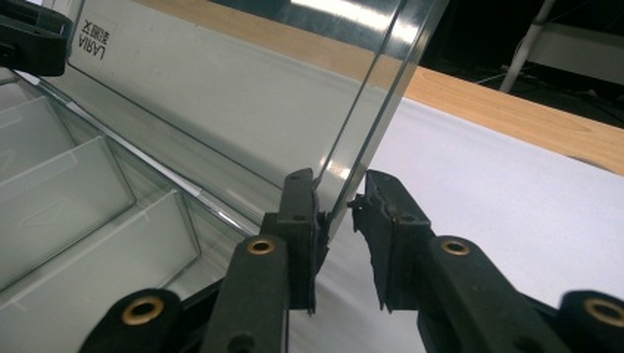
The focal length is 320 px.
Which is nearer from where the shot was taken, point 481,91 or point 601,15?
point 481,91

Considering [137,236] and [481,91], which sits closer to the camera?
[137,236]

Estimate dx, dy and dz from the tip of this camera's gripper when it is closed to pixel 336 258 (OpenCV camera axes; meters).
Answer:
(0.002, 0.029, 0.028)

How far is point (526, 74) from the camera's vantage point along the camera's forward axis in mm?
1590

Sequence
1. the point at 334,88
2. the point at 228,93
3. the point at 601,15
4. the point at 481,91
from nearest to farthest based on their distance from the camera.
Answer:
the point at 334,88, the point at 228,93, the point at 481,91, the point at 601,15

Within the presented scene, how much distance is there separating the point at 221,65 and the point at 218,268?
0.246 feet

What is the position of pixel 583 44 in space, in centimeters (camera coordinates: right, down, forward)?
(97.8, -47.3, 114.3)

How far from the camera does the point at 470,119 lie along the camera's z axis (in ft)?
0.827

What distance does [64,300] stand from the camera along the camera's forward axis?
0.297 ft

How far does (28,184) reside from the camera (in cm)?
11.4

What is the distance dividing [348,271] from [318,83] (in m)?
0.080

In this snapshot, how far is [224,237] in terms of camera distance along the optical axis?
0.107 meters

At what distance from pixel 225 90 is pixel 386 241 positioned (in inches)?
3.21

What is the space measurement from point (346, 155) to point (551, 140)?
0.725ft

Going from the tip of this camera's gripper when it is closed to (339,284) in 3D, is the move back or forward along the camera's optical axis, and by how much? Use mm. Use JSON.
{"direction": "forward", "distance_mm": 20}

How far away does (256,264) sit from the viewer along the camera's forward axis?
2.37 inches

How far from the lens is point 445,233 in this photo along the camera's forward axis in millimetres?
152

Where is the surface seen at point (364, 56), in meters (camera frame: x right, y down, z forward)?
(0.016, -0.036, 0.095)

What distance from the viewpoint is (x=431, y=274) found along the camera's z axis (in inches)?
2.47

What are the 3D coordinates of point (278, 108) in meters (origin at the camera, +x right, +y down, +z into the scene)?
(-0.011, -0.023, 0.106)

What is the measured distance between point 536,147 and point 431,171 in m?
0.076

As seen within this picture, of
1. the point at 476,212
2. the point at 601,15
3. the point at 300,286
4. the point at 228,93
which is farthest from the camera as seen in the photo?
the point at 601,15

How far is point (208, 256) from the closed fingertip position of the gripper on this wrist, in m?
0.052

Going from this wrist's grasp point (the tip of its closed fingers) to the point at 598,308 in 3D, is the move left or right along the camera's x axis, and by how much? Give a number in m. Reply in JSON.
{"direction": "right", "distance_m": 0.038}

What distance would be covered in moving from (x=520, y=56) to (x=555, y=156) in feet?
4.337

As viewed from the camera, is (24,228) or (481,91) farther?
(481,91)

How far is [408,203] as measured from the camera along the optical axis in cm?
7.9
